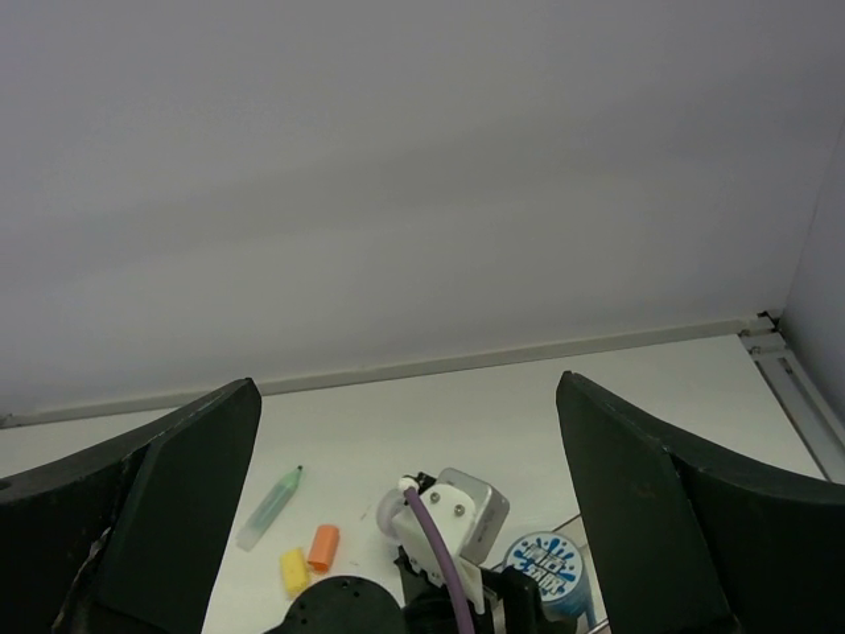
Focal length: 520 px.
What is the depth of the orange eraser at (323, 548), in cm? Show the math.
Physical size ≈ 4.4 cm
Edge pixels: (317, 570), (330, 525)
Size in the image = √((330 − 317)² + (570 − 525)²) = 47 px
Distance from the camera = focal length × physical size / size in the image = 520 × 4.4 / 47 = 48.7 cm
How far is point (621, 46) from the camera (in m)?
0.46
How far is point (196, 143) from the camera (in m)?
0.54
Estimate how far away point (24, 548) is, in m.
0.06
